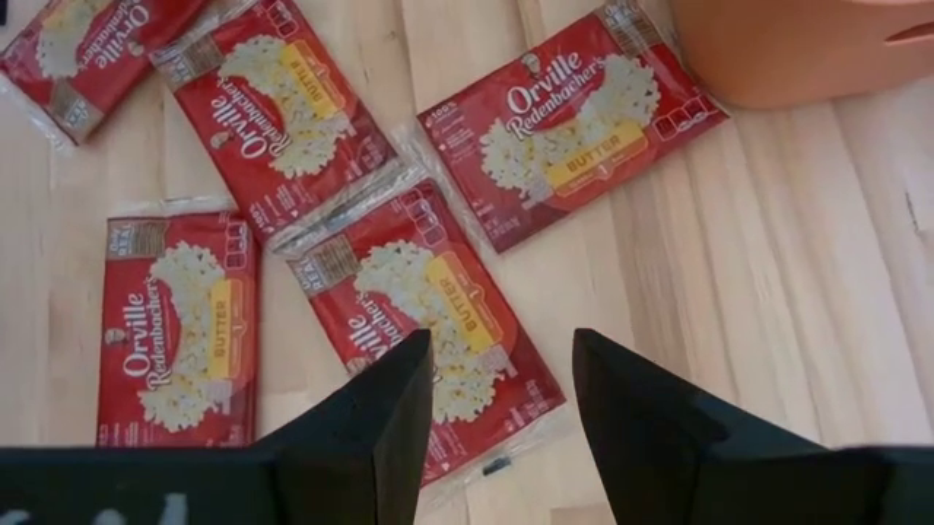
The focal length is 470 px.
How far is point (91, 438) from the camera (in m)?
0.305
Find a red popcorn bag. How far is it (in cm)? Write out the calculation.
Pixel: (180, 327)
Opposite edges: (102, 322), (257, 324)
Size in pixels = √((257 − 102)² + (324 − 322)²) = 155 px
Real size ≈ 10.2 cm
Distance = focal length × real size ÷ size in pixels = 470 × 10.2 ÷ 155 = 30.9 cm
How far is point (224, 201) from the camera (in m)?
0.319
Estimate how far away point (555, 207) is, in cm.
28.8
